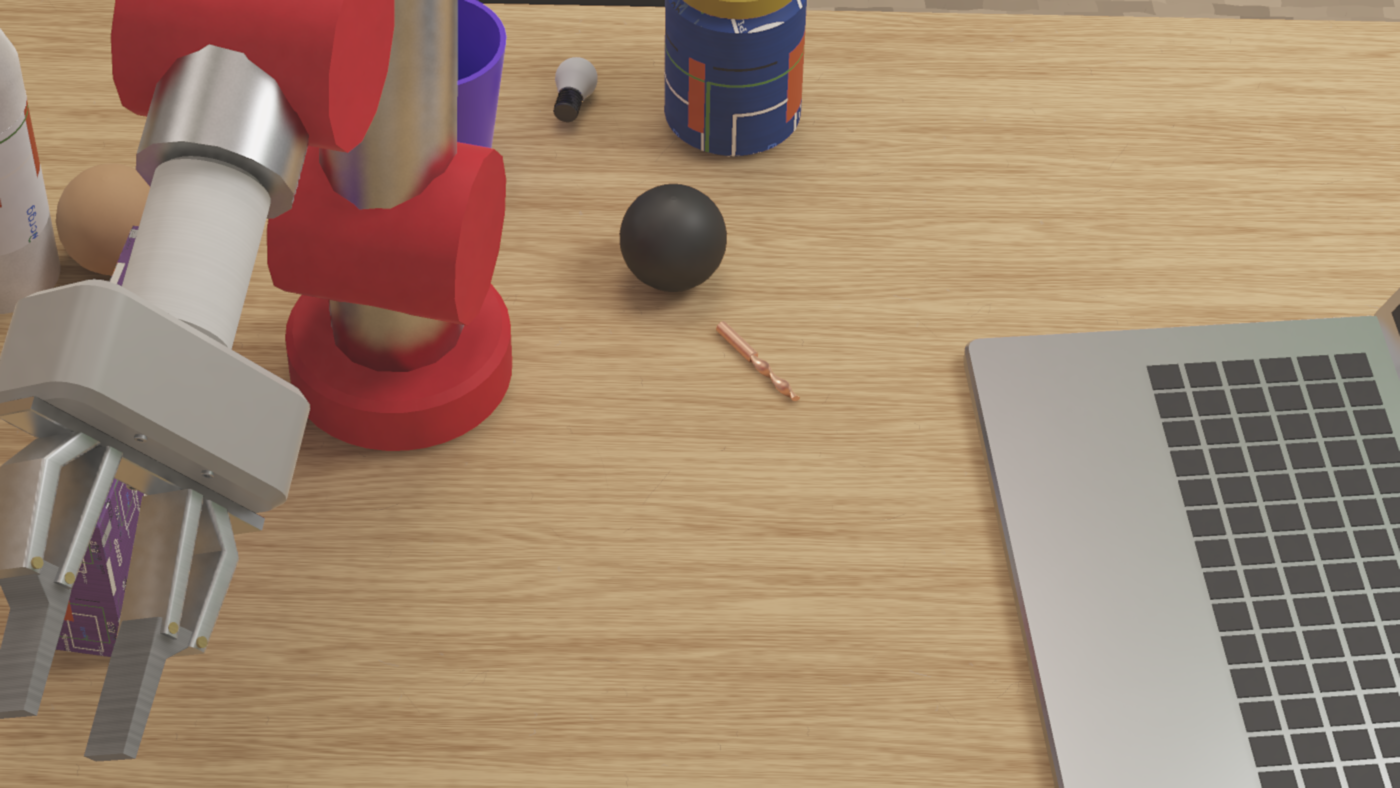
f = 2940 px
From where the picture was taken, the ball at pixel (673, 237) is about 4.8 ft away.
Comparing point (583, 133) and the laptop at pixel (1204, 547), the more distant object is point (583, 133).
Along the camera's viewing axis, point (668, 187) is 4.9 ft out.
Weighing point (879, 451) against point (39, 389) for camera distance, the nearer is point (39, 389).
